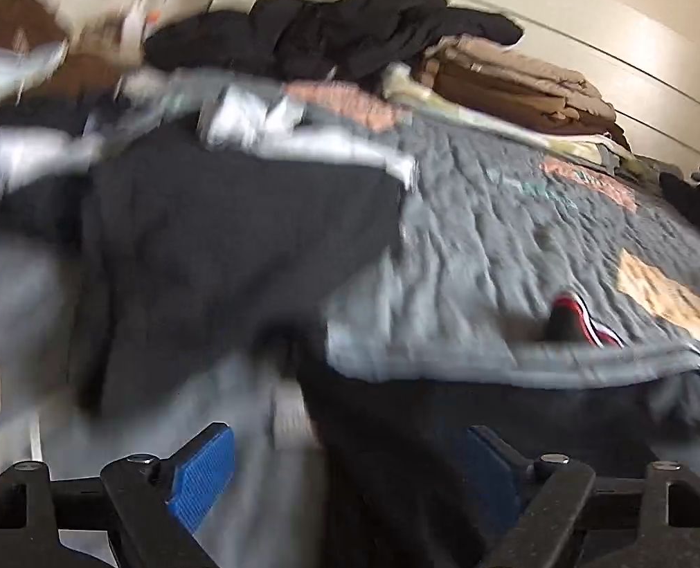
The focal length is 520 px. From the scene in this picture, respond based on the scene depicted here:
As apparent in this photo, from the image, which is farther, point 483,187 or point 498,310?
point 483,187

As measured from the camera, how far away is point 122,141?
1.346ft

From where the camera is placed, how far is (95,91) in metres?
0.615

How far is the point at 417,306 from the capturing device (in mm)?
423

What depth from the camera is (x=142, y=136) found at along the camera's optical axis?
422 millimetres

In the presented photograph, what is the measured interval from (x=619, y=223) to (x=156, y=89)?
860mm

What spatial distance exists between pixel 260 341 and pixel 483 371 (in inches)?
5.96

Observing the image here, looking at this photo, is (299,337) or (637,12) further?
(637,12)

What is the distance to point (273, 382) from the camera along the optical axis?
0.311 m

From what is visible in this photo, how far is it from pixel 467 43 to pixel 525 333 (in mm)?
845

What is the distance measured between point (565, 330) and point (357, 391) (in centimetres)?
20.6

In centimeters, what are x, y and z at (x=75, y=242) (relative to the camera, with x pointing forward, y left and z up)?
(35.2, 20.7, 3.3)

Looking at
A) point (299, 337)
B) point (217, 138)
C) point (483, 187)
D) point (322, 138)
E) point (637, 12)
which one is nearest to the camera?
point (299, 337)

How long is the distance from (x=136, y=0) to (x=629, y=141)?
1.655m

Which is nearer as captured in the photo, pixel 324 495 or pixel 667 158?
pixel 324 495

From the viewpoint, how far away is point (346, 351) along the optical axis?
0.353 metres

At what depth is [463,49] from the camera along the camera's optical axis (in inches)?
41.22

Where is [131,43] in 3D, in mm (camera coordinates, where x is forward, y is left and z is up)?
(1286, 627, 703)

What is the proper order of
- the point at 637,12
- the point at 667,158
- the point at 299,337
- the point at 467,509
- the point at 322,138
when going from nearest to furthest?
the point at 467,509, the point at 299,337, the point at 322,138, the point at 637,12, the point at 667,158

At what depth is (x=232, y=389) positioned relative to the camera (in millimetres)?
296

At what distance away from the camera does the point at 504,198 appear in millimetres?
756

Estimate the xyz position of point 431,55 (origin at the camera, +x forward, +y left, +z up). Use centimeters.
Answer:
(107.4, -18.2, 51.3)

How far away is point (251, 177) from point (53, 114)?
26.2 centimetres
